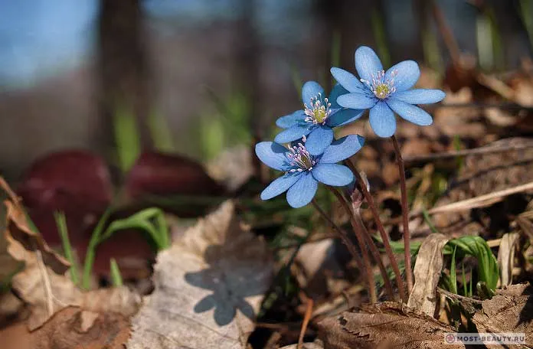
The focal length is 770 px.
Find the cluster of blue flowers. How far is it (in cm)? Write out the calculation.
Location: (340, 112)
Edges: (262, 193), (416, 64)
Size in the image = sqrt((416 - 262)^2 + (193 - 64)^2) = 201 px
Real size: about 5.0 cm
Distance = focal length * real size / size in the image = 770 * 5.0 / 201 = 19.2 cm
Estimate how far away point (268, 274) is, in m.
0.239
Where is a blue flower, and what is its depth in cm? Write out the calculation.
Location: (384, 92)
Edges: (331, 69), (432, 119)
Size in the image = sqrt((432 - 331)^2 + (119 - 69)^2) = 113 px
Real size: about 2.8 cm
Distance = focal length * real size / size in the image = 770 * 2.8 / 113 = 19.1 cm
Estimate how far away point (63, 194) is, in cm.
31.5
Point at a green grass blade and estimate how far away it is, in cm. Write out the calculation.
Location: (93, 249)
Edges: (83, 287), (108, 208)
Size in the image = sqrt((108 - 83)^2 + (287 - 208)^2) = 83 px
Real size: about 2.7 cm
Distance = focal length * real size / size in the image = 770 * 2.7 / 83 = 25.0 cm
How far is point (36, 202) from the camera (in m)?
0.308
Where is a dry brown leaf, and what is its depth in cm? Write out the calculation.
Location: (52, 277)
Edges: (4, 234), (129, 315)
Size in the image = sqrt((129 - 4)^2 + (315 - 234)^2) = 149 px
Real size: about 4.6 cm
Distance = focal length * real size / size in the image = 770 * 4.6 / 149 = 23.8 cm
